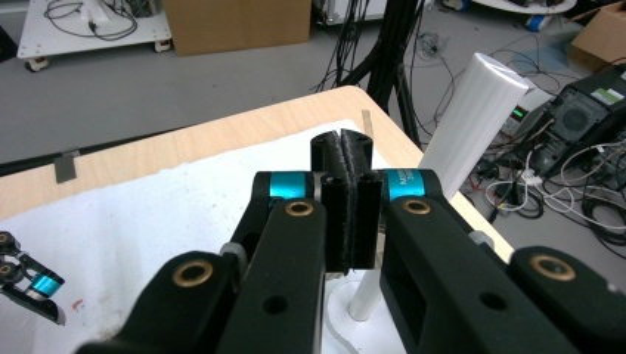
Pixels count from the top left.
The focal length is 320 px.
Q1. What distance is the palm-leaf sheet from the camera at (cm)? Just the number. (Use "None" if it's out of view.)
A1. None

Q2. From the camera, how far is the surface at (22,56) (cm)? Just the number.
A2. 142

Q3. Compare the depth of the surface at (248,145) and the surface at (442,40); which is closer to the camera?
A3. surface at (248,145)

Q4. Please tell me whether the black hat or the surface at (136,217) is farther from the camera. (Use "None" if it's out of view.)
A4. None

